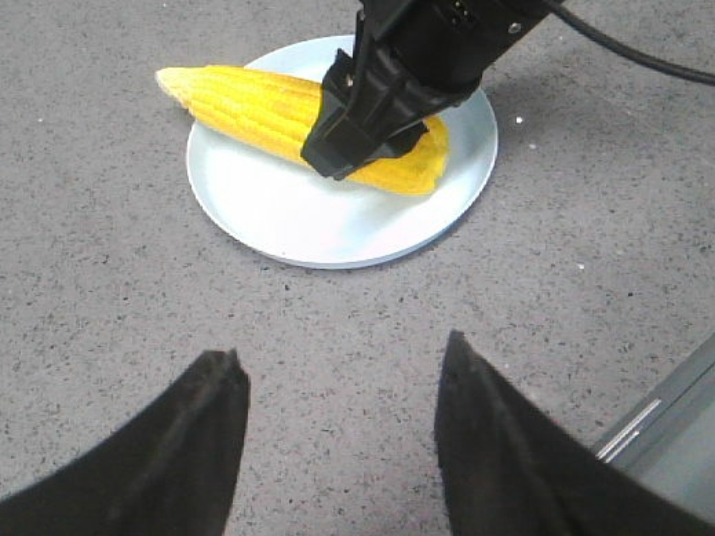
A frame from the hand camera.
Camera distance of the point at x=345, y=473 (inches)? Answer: About 12 in from the camera.
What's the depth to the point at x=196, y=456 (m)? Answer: About 0.09 m.
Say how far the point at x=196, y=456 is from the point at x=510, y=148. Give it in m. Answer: The distance is about 0.35 m.
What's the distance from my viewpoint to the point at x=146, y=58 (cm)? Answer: The point at x=146, y=58 sits about 48 cm away.
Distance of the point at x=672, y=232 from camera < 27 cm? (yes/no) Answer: no
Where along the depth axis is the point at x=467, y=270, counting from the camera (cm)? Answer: The point at x=467, y=270 sits about 36 cm away.
